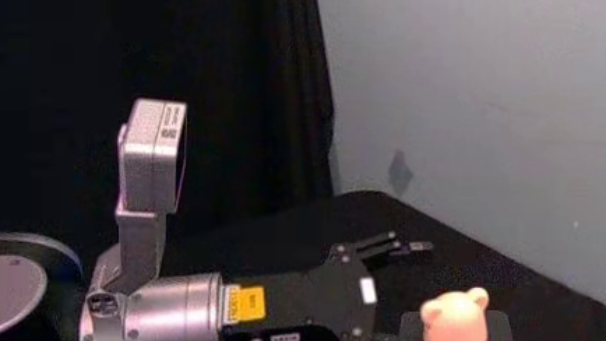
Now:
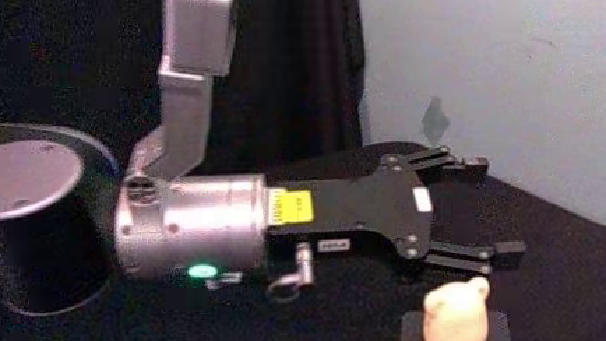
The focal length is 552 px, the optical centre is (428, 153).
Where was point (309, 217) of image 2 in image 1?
[261, 314]
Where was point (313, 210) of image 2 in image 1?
[265, 306]
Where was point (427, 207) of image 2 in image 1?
[373, 298]
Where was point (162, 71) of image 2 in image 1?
[117, 211]
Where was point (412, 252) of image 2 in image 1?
out of view
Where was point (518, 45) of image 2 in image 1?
[473, 108]
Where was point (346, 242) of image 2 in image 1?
[297, 335]
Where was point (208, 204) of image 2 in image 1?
[167, 309]
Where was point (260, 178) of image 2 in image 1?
[216, 277]
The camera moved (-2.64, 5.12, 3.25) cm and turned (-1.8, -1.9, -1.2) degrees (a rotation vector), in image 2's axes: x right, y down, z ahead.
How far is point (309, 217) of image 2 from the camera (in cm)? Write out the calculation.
Same point in image 1: (261, 314)
Lens distortion: small
Without the rotation = (261, 314) rotated by (1.8, 1.9, 1.2) degrees = (279, 291)
Shift in y = 291 - 217 = 74 px
Pixels from centre = 291 - 153 = 138 px
Depth = (focal length * move down - pixels from centre * move ahead) / shift = (552 * 5.12 - 138 * 3.25) / 74 = (2826.24 - 448.5) / 74 = 2377.74 / 74 = 32.1 cm
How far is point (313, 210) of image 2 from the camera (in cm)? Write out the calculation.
Same point in image 1: (265, 306)
Lens distortion: small
Without the rotation = (265, 306) rotated by (1.8, 1.9, 1.2) degrees = (283, 283)
Shift in y = 283 - 210 = 73 px
Pixels from centre = 283 - 153 = 130 px
Depth = (focal length * move down - pixels from centre * move ahead) / shift = (552 * 5.12 - 130 * 3.25) / 73 = (2826.24 - 422.5) / 73 = 2403.74 / 73 = 32.9 cm
